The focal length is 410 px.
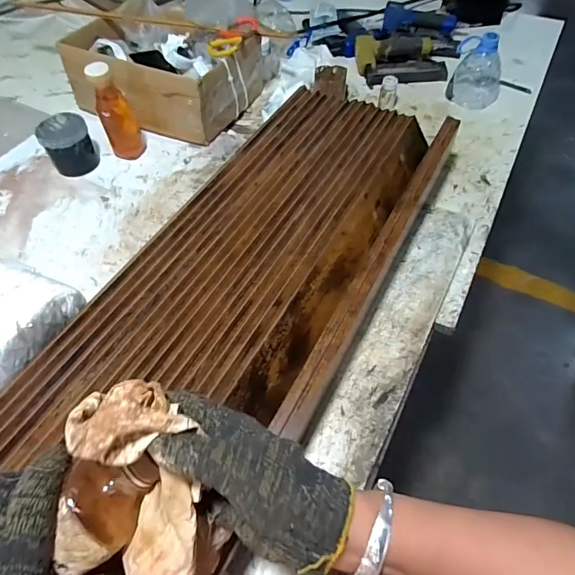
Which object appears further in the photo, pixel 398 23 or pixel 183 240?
pixel 398 23

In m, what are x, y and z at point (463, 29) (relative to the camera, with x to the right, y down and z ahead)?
(0.440, -0.645, 1.029)

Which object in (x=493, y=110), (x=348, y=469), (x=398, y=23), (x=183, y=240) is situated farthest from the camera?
(x=398, y=23)

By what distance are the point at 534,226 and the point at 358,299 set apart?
1556 mm

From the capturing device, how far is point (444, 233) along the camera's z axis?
0.656 m

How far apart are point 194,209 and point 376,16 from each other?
857 millimetres

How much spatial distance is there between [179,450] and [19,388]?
0.999 feet

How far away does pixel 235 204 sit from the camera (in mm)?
595

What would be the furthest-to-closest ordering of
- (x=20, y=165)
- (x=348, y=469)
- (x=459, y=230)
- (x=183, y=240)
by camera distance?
(x=20, y=165) > (x=459, y=230) > (x=183, y=240) > (x=348, y=469)

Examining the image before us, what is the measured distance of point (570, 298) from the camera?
1557 millimetres

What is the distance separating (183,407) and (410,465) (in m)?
1.117

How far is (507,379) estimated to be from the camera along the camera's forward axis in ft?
4.373

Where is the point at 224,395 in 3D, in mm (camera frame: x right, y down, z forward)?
(-67, 115, 436)

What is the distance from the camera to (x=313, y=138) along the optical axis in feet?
2.229

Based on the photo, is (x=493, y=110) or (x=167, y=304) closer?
(x=167, y=304)

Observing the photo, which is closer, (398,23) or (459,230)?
(459,230)

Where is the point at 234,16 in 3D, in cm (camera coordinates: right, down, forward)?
(-10.3, -52.4, 79.4)

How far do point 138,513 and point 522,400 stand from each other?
1.333 m

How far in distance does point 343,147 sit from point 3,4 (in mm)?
1056

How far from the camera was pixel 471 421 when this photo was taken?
4.226 ft

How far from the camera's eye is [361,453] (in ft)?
1.539

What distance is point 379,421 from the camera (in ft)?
1.604

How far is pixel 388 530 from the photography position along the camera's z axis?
0.809 ft
